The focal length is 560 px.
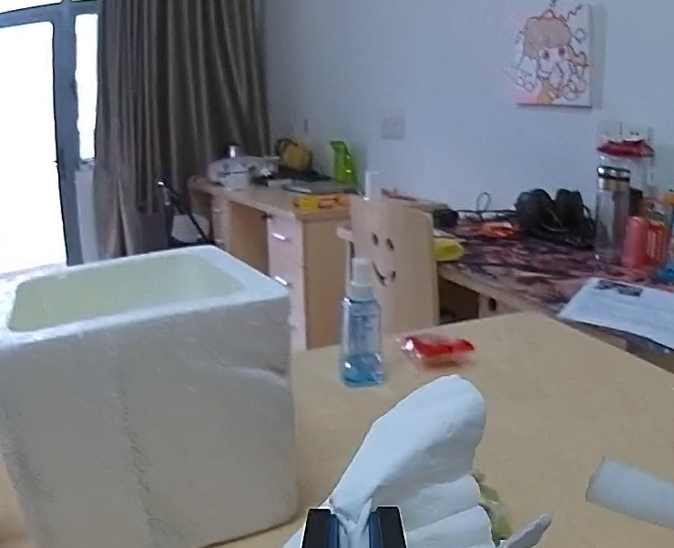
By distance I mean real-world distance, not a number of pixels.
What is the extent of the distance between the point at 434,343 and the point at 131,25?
11.323 feet

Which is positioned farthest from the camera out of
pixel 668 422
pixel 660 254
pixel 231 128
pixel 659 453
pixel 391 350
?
pixel 231 128

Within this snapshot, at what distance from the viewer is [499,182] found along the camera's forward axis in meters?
1.750

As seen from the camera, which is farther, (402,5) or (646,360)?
(402,5)

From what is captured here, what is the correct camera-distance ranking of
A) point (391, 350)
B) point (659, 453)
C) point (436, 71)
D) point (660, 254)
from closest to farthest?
point (659, 453)
point (391, 350)
point (660, 254)
point (436, 71)

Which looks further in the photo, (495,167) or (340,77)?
(340,77)

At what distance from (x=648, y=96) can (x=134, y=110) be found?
9.949 feet

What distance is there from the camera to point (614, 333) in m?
0.725

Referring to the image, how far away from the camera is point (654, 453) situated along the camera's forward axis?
1.385 feet

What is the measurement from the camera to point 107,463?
0.280 metres

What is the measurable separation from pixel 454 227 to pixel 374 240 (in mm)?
316

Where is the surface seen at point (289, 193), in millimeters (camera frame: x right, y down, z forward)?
(-206, -352, 2418)

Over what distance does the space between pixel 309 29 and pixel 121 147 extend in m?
1.378

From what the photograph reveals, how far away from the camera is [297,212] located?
6.011 feet

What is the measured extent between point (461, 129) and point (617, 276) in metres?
1.020

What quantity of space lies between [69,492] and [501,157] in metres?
1.677

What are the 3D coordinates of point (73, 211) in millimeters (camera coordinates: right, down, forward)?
(-1762, -480, 3487)

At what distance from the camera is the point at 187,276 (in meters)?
0.432

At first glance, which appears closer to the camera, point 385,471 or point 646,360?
point 385,471

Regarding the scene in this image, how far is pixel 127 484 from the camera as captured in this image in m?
0.287

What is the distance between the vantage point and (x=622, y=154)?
1200 millimetres

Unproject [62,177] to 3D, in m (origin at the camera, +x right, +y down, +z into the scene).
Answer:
(-1.816, -0.707, 3.411)

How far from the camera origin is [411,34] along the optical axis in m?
2.094
